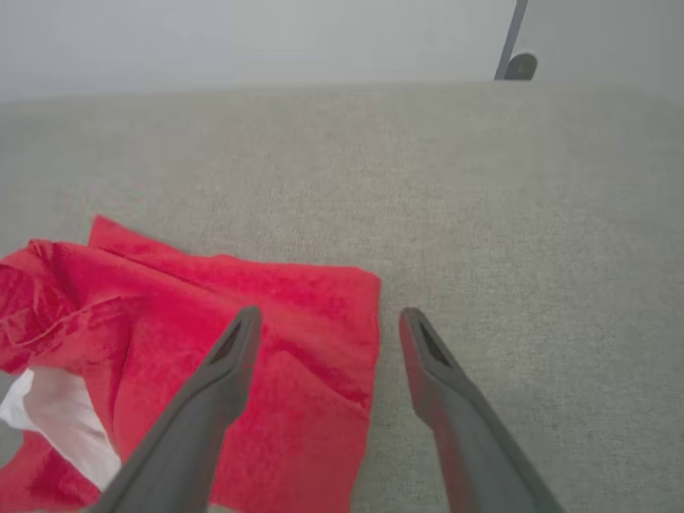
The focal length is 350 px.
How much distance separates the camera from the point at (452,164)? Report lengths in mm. 288
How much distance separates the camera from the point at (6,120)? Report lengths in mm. 374
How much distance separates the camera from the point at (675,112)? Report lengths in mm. 322
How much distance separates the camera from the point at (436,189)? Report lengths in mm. 273
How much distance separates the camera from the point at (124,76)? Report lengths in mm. 545
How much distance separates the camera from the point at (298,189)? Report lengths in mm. 275
